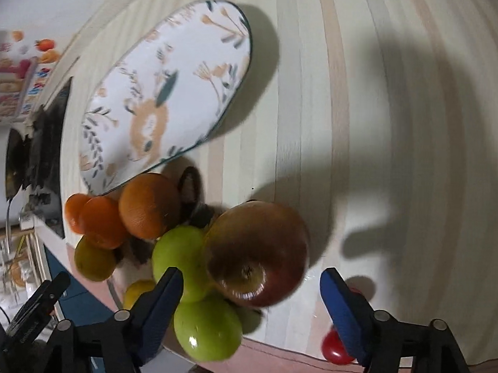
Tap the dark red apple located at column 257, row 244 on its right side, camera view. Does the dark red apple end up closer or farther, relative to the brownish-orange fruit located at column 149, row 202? closer
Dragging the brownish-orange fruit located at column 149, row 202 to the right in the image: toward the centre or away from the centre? toward the centre
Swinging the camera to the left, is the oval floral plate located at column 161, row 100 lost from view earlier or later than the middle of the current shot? later
